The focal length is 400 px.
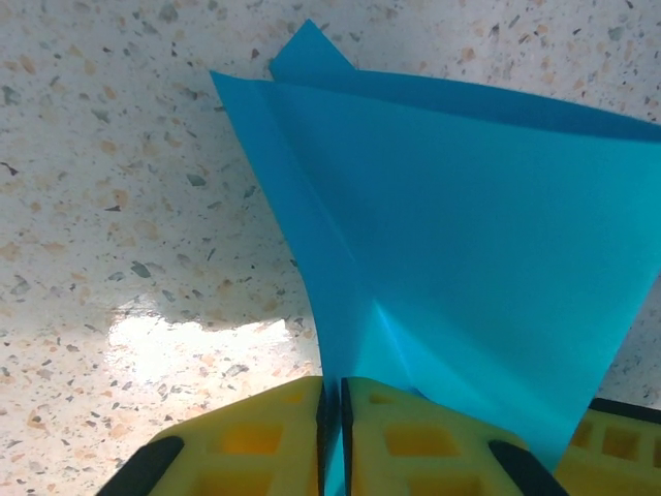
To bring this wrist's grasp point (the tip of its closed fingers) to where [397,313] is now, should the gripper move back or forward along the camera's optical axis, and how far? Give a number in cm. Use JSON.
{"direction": "forward", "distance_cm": 2.3}

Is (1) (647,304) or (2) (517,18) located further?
(1) (647,304)

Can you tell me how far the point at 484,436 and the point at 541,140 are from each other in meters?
0.07

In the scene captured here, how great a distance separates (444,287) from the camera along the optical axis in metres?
0.11

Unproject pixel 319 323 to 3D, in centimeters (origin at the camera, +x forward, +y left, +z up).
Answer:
(9.8, 0.3, -1.9)

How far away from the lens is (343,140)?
3.80 inches

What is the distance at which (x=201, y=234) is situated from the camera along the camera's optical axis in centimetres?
10.0

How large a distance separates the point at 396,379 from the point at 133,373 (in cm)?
7.5

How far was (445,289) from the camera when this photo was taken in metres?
0.11

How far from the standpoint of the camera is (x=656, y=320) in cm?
14.4

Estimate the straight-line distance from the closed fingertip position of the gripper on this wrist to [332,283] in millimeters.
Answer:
28

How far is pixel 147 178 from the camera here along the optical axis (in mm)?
93

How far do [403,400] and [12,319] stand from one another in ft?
0.31

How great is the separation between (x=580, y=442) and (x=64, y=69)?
160mm

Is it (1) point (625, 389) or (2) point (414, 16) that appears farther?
(1) point (625, 389)

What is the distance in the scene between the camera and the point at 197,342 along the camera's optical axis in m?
0.11

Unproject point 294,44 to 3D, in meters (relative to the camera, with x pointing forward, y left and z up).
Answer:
(0.090, 0.008, 0.045)

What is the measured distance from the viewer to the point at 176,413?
0.376 ft

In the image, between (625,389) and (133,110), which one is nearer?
(133,110)

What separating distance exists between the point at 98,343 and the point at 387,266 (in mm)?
78

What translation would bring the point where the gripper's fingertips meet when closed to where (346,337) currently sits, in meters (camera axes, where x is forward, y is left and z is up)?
(0.013, -0.003, 0.011)

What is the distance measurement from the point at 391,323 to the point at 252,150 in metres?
0.06

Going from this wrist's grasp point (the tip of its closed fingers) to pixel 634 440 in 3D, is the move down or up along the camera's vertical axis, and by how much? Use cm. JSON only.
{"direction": "down", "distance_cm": 1.9}

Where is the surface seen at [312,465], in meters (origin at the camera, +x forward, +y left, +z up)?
(0.058, 0.003, -0.032)

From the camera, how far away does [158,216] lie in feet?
0.32
